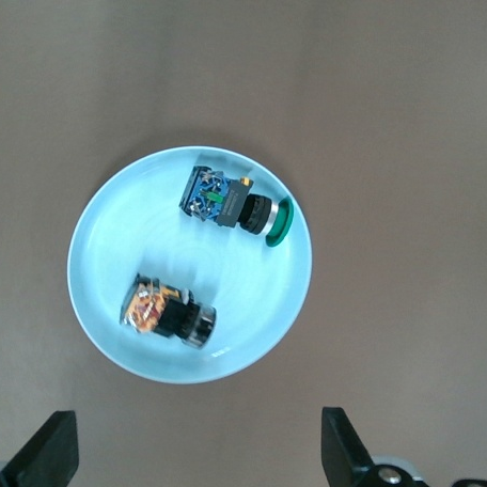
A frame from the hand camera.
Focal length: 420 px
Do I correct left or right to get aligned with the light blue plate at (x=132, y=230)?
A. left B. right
A
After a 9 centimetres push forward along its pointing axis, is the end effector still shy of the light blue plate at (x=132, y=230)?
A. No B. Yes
B
